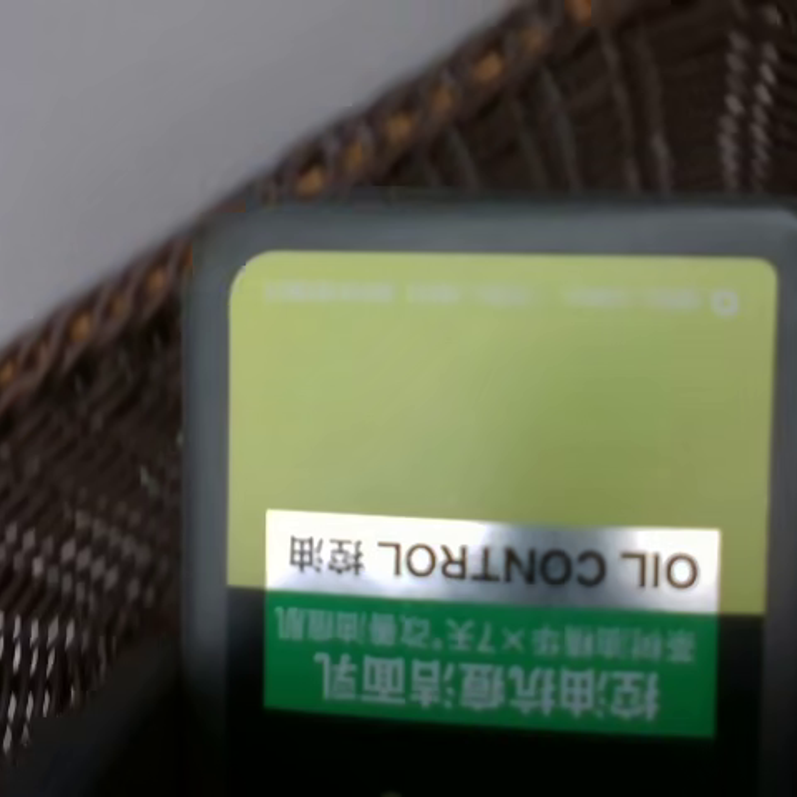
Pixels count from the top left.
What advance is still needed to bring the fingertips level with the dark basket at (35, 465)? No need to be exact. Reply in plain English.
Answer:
The approach depth from the fingertips to the dark basket at (35, 465) is about 14 centimetres.
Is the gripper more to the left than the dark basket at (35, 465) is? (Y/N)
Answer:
N
